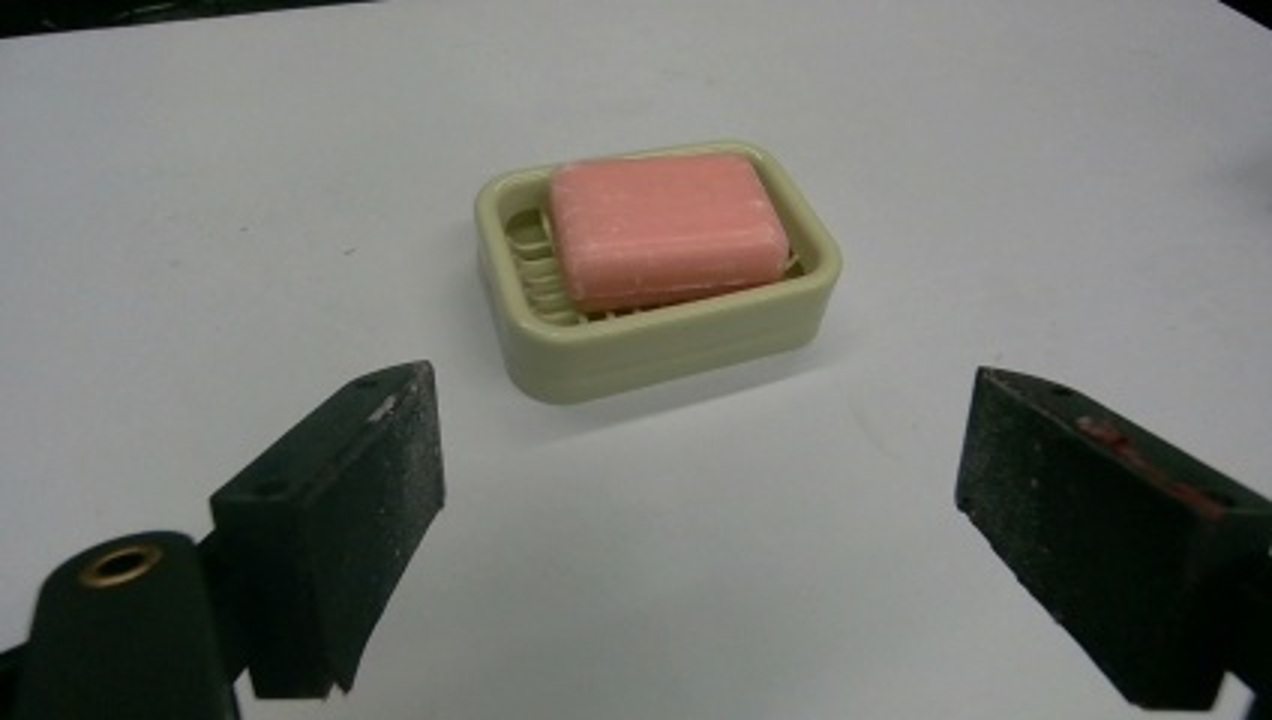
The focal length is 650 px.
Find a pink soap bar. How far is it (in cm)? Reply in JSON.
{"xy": [670, 232], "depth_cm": 21.3}
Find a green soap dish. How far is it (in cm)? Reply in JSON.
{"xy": [580, 355], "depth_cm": 20.6}
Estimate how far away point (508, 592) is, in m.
0.187
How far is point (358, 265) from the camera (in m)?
0.251
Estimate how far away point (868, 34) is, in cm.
39.3
